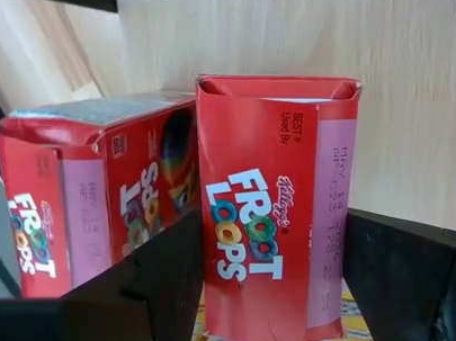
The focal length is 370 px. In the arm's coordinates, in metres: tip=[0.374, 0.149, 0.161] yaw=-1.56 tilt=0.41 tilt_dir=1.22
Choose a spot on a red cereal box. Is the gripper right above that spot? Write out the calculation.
Red cereal box: at (275, 120)
Going straight down, the gripper lands at: (269, 227)
Error right in the picture ≈ 0.007 m
Error up in the picture ≈ 0.033 m
Picture right, in the arm's axes = (cos(yaw), sin(yaw)) = (cos(-1.56), sin(-1.56)) = (0.011, -1.000)
Picture up, in the arm's axes = (-sin(yaw), cos(yaw)) = (1.000, 0.011)
Move = error right × picture right + error up × picture up = 0.007 × (0.011, -1.000) + 0.033 × (1.000, 0.011) = (0.033, -0.007) m
Target = tip + move = (0.374, 0.149) + (0.033, -0.007) = (0.407, 0.142) m
Length of the move = √(0.033² + (-0.007)²) = 0.034 m
Lined up (within 0.02 m)? 0.034 ≥ 0.02, so no
